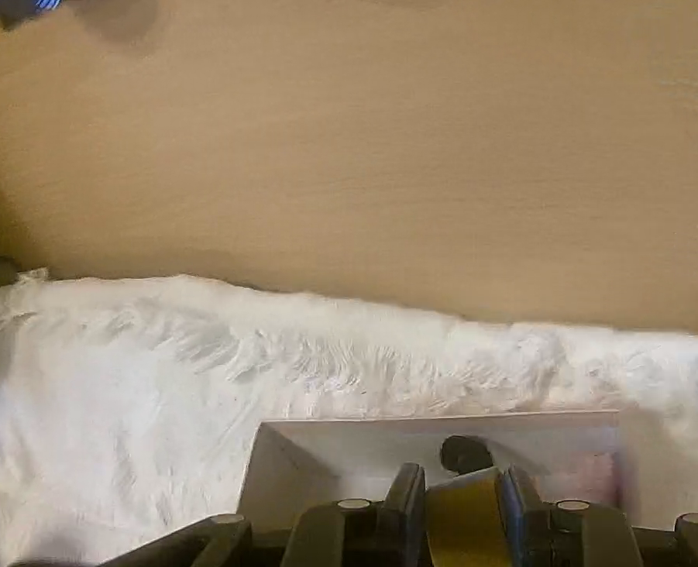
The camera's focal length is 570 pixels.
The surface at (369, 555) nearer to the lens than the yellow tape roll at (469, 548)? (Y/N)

Y

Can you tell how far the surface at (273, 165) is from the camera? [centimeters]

30 cm

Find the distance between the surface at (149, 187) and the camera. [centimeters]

34 cm

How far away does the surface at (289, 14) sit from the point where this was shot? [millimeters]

233 mm

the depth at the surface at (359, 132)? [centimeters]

27 cm

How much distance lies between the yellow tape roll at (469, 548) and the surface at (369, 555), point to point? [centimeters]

3 cm

